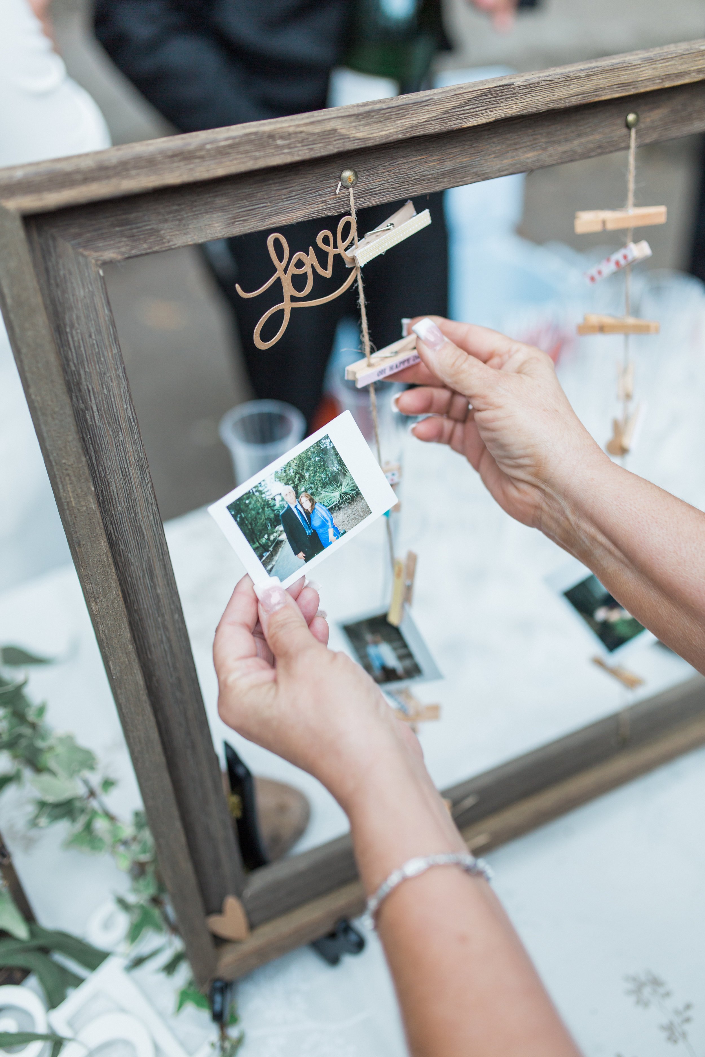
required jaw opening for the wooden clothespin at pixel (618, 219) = 10 mm
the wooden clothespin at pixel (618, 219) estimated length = 52 mm
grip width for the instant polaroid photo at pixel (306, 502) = 56 mm
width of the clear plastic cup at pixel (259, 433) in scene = 79 mm
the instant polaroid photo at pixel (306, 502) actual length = 87 mm
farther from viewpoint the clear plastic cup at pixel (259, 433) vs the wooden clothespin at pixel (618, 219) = the clear plastic cup
